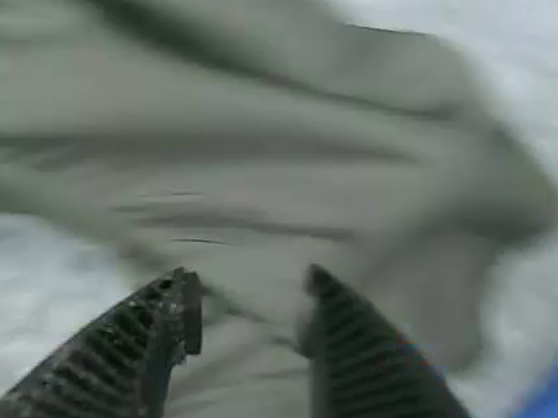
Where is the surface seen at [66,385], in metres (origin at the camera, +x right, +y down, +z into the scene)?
(-0.033, 0.028, 0.095)

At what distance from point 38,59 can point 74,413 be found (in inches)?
6.33

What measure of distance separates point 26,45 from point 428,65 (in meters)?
0.147

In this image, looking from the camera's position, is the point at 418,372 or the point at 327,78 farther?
the point at 327,78

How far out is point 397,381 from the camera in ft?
0.329

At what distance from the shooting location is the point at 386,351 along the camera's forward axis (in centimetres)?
10.7

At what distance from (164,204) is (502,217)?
0.430ft

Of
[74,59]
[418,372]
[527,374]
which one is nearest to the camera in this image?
[418,372]

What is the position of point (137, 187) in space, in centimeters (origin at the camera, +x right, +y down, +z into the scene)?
(-5.2, -0.8, 22.0)

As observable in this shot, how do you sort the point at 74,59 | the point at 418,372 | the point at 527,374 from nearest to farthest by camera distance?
the point at 418,372 < the point at 74,59 < the point at 527,374

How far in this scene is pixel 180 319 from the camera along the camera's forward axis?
0.400 ft

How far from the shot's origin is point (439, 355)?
253 millimetres

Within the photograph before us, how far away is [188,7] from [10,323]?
13.8 cm

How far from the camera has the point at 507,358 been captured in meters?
0.257

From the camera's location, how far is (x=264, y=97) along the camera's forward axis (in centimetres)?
22.3

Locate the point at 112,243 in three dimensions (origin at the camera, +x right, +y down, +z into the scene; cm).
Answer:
(-6.2, 1.3, 22.5)

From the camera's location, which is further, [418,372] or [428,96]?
[428,96]

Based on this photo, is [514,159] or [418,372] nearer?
[418,372]

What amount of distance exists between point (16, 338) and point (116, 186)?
0.246ft

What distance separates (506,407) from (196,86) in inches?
7.11

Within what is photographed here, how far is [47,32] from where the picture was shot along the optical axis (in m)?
0.214

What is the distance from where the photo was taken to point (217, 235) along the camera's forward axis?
23.3 centimetres

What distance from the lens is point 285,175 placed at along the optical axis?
23.3 cm
